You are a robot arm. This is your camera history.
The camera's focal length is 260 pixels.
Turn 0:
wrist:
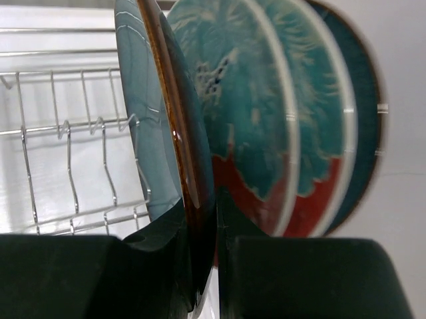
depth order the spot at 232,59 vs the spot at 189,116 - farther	spot at 232,59
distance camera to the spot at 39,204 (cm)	26.9
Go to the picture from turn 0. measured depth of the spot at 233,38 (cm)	17.1
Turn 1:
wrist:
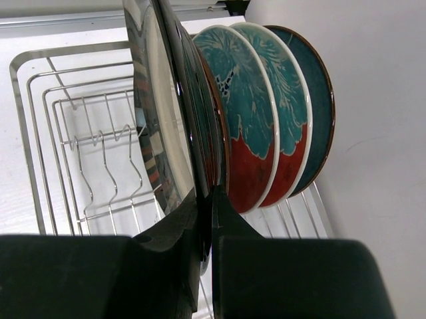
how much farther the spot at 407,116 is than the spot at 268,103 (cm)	6.1
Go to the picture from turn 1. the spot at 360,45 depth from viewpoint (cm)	32.3
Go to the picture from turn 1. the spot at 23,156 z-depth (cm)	35.6
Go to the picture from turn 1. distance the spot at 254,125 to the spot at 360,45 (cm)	18.6
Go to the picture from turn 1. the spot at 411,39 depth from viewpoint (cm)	26.7
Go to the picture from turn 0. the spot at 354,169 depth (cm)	15.0
